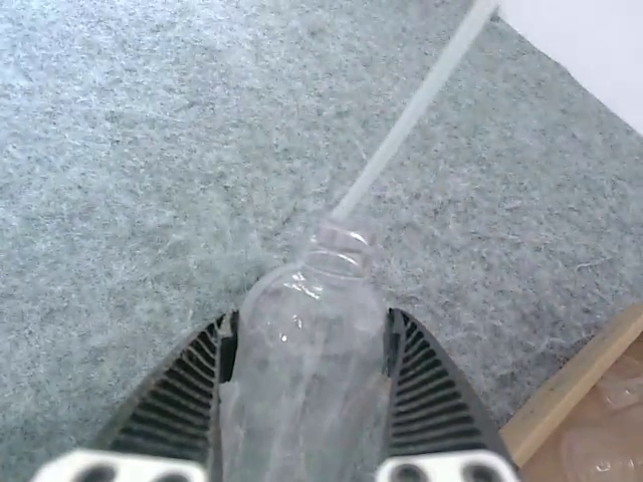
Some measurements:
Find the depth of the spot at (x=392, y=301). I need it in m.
0.245m

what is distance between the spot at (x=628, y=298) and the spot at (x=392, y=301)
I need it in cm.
14.9cm

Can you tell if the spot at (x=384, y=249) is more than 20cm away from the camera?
Yes

